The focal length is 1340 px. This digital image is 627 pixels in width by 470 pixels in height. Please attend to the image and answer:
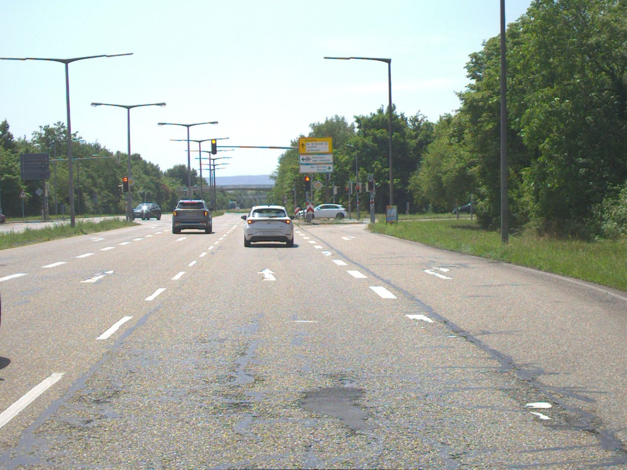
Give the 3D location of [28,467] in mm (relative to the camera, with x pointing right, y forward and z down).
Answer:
(-1619, 7644, 1315)

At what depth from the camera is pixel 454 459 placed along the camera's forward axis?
7.94m

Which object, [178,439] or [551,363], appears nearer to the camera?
[178,439]

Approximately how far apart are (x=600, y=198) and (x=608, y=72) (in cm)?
478

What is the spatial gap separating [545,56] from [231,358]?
3946 centimetres

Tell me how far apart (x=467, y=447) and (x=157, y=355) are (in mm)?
5441

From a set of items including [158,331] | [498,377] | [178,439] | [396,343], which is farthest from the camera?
[158,331]

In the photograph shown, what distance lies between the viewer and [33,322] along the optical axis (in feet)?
53.8

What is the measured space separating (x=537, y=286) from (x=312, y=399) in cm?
1309

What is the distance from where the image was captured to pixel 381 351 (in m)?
13.3

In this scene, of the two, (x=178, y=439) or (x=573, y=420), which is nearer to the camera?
(x=178, y=439)

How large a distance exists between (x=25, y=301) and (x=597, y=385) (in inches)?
434

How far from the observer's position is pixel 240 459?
787cm

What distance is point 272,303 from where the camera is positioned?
1921cm

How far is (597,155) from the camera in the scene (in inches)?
1855

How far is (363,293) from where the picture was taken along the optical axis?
70.1 feet

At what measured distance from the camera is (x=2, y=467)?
7.58 meters

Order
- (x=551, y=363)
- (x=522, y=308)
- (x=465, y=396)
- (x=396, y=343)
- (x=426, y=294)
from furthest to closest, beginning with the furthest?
(x=426, y=294) → (x=522, y=308) → (x=396, y=343) → (x=551, y=363) → (x=465, y=396)

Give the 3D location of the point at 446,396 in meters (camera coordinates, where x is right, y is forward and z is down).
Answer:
(1.02, 10.37, 1.24)

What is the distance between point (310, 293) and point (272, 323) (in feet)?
17.8

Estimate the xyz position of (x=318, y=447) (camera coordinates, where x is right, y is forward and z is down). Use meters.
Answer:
(0.03, 8.29, 1.30)

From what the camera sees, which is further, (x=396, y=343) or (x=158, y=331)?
(x=158, y=331)

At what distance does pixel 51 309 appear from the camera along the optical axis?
18403 mm
